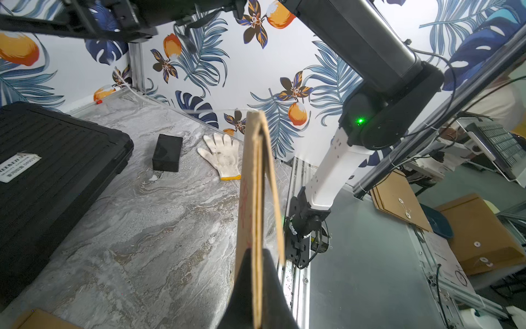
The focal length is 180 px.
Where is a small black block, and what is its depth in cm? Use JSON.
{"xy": [165, 160], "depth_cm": 52.3}
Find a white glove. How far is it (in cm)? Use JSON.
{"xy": [223, 147], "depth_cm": 68.3}
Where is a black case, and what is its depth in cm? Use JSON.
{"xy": [85, 151], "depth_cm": 41.8}
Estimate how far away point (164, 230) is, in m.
0.437
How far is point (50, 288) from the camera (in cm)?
31.6
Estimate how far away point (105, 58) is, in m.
0.639
